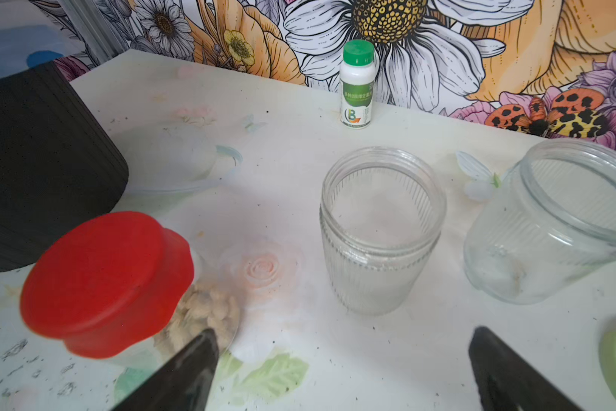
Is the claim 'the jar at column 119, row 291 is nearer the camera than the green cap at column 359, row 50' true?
Yes.
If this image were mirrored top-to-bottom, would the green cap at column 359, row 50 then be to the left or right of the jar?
Right.
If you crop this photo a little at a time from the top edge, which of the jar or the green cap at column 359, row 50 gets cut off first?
The green cap.
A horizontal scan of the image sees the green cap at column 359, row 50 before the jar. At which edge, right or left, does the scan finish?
Left.
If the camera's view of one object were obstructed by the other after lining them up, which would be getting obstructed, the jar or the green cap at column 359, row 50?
The green cap.
